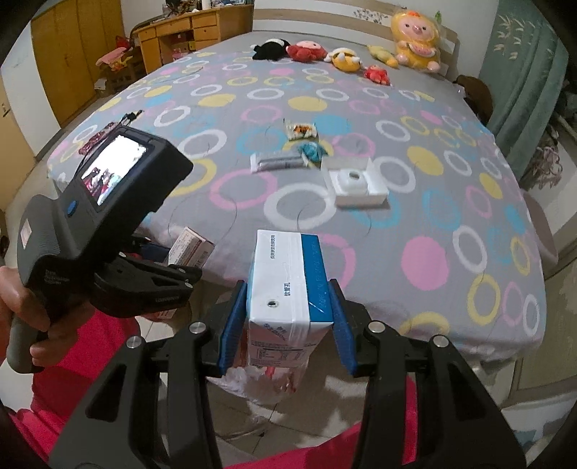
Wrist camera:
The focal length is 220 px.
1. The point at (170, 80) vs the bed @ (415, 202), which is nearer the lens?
the bed @ (415, 202)
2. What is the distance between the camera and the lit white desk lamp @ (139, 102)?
not in the image
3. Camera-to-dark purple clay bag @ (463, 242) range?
not in view
